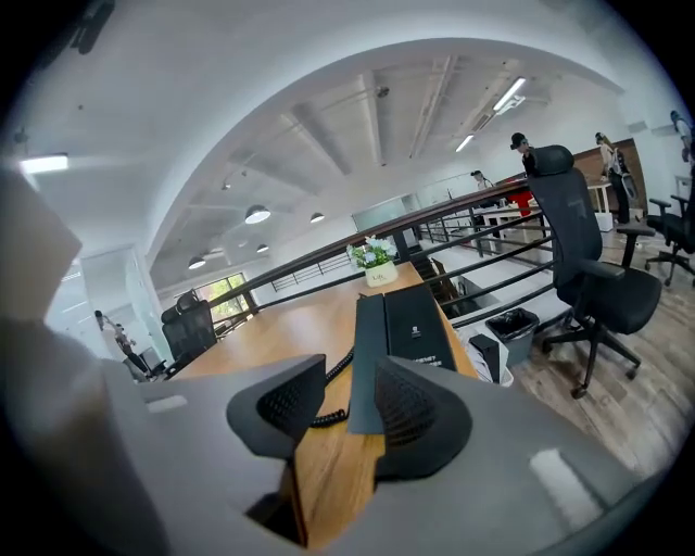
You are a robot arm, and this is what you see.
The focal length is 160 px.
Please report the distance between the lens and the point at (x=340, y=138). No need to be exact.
About 312 cm.
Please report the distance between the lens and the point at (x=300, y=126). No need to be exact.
About 225 cm.
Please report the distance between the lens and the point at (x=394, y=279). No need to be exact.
About 60 cm.
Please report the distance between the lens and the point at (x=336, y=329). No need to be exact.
About 42 cm.
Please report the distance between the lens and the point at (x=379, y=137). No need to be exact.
About 330 cm.
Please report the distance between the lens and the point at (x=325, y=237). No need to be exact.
About 590 cm.
